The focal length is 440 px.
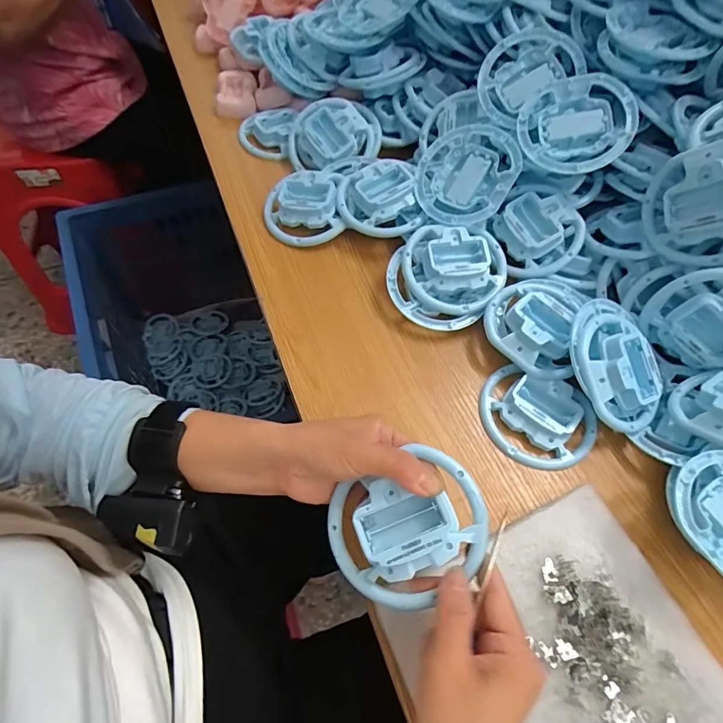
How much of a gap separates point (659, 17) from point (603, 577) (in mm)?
539

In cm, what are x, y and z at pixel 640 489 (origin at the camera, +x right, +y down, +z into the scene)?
(24.1, 11.2, 37.9)

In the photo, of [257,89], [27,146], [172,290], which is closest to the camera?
[257,89]

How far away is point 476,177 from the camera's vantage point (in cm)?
46.4

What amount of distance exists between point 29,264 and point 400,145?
974mm

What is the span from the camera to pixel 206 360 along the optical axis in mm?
1121

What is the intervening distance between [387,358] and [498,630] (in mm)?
244

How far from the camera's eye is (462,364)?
0.42 meters

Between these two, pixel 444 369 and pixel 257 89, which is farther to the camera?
pixel 257 89

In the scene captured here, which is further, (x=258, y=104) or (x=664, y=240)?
(x=258, y=104)

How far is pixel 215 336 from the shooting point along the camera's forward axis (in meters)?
1.18

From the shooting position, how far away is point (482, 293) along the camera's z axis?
0.45 meters

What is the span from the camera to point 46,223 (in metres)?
1.22

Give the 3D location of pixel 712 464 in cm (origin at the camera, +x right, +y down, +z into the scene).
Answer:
(26.3, 7.8, 33.1)

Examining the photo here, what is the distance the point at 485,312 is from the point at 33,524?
377 mm

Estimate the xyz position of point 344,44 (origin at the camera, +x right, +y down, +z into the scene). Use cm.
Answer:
(-2.1, -39.0, 56.6)

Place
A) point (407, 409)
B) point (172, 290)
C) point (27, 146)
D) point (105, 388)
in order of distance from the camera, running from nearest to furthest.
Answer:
point (105, 388), point (407, 409), point (27, 146), point (172, 290)

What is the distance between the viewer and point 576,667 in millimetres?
293

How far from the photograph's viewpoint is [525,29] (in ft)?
1.58

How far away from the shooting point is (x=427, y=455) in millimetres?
301

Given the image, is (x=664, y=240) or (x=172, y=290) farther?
(x=172, y=290)

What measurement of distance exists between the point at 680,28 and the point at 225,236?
2.966ft

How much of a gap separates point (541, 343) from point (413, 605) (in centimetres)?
24.8
